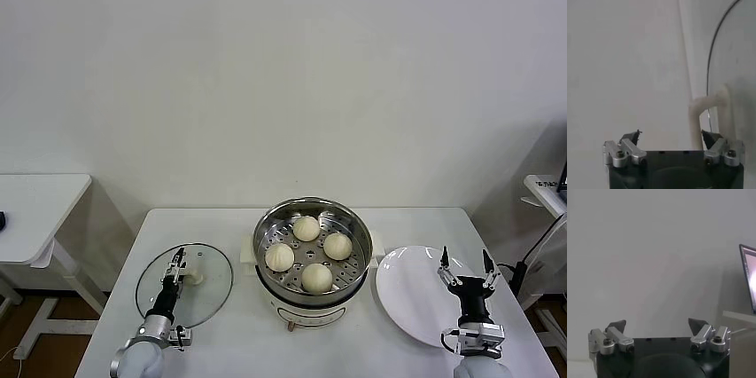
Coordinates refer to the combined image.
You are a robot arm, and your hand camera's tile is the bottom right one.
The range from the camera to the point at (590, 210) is 530 millimetres.
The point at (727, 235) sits 717 millimetres from the camera.
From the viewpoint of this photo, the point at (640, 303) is 581 millimetres away.
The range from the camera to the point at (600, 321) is 530 millimetres.
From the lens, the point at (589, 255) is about 530 millimetres away.
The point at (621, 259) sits 565 millimetres from the camera.
